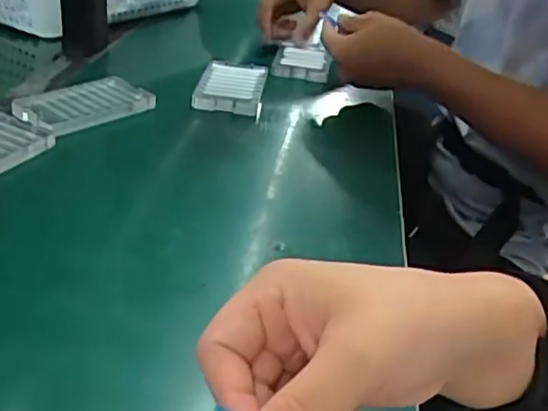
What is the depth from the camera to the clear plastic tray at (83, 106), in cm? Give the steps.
Edges: (23, 121), (147, 91)
Physical size across the view ≈ 12.7 cm
Size in pixels = √((147 - 23)² + (121 - 91)²) = 128 px
Focal length ≈ 630 px
Depth = focal length × physical size / size in pixels = 630 × 12.7 / 128 = 62.5 cm
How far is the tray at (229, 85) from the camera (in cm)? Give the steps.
Edges: (196, 84), (262, 93)
Physical size across the view ≈ 7.4 cm
Size in pixels = √((262 - 196)² + (93 - 84)²) = 67 px
Depth = focal length × physical size / size in pixels = 630 × 7.4 / 67 = 69.6 cm
